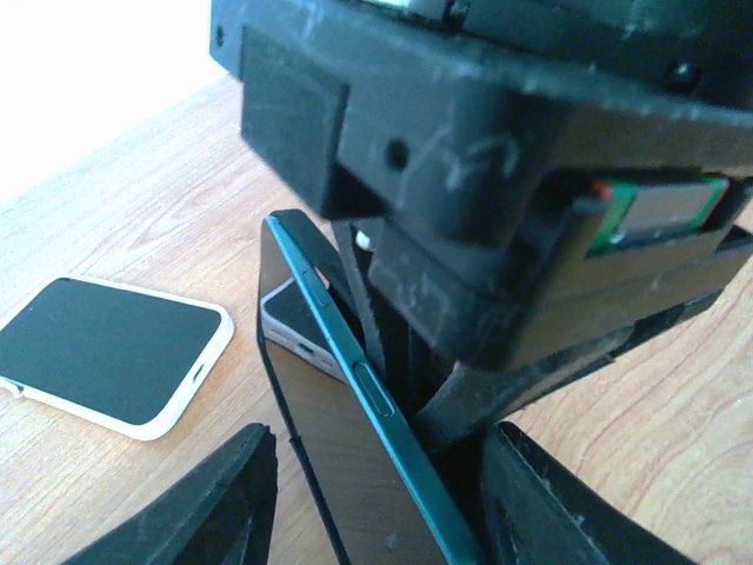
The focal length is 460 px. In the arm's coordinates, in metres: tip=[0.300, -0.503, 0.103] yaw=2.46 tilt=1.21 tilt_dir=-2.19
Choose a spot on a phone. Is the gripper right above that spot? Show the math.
Phone: at (113, 353)
Spot straight below the gripper: (379, 452)
Offset right in the image ≈ -0.158 m
Offset up in the image ≈ 0.101 m
Image right, in the arm's axes = (cos(yaw), sin(yaw)) = (cos(2.46), sin(2.46)) = (-0.777, 0.630)
Image up, in the arm's axes = (-sin(yaw), cos(yaw)) = (-0.630, -0.777)
Move = offset right · image right + offset up · image up = -0.158 · (-0.777, 0.630) + 0.101 · (-0.630, -0.777) = (0.059, -0.178) m
New position = tip + move = (0.300, -0.503) + (0.059, -0.178) = (0.359, -0.681) m
Length of the move = √(0.059² + (-0.178)²) = 0.188 m
Lined up (within 0.02 m)? 0.188 ≥ 0.02, so no
